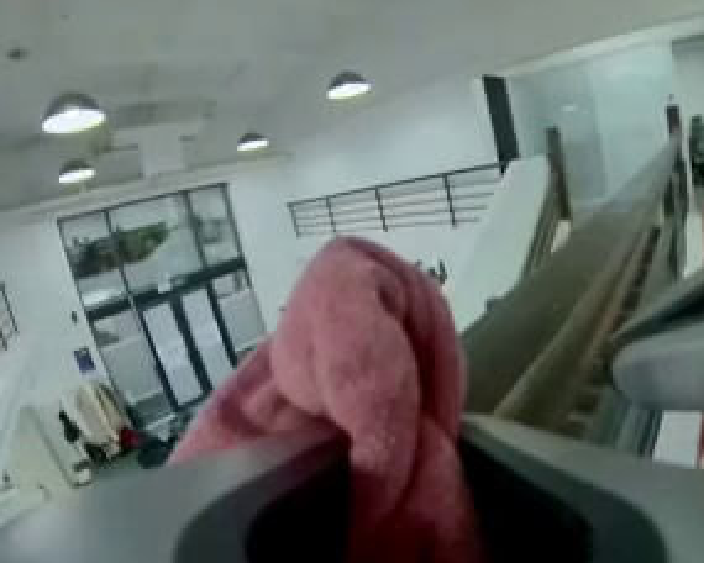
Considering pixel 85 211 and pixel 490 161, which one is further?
pixel 85 211

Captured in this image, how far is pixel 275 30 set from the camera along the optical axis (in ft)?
14.45

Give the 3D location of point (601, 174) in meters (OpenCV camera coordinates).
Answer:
(3.659, -1.517, 4.549)

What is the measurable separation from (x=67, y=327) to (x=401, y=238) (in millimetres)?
6013

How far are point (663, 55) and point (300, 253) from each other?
780.6 centimetres

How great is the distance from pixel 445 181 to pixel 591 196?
7.444ft

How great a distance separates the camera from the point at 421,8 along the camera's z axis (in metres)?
3.95

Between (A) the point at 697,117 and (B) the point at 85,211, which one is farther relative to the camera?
(B) the point at 85,211

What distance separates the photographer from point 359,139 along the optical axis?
615.1cm

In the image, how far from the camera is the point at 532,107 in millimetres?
4929

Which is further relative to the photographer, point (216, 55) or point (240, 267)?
point (240, 267)

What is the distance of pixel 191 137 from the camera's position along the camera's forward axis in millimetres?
5674

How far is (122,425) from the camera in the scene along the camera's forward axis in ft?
20.28

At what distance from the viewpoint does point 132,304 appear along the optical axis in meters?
6.77

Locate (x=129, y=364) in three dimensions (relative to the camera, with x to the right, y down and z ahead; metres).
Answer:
(-4.300, 1.671, 6.765)

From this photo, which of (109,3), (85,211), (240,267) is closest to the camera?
(109,3)

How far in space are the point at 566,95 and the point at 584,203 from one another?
1.69 m

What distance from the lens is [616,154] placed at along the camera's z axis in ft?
14.08

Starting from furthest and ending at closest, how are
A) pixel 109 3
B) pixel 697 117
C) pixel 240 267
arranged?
pixel 240 267 > pixel 697 117 > pixel 109 3

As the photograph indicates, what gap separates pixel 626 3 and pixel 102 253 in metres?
8.69

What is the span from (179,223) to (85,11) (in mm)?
4781

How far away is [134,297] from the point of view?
6802 millimetres

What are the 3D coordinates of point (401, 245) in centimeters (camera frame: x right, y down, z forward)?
(81.8, -59.4, 609.1)
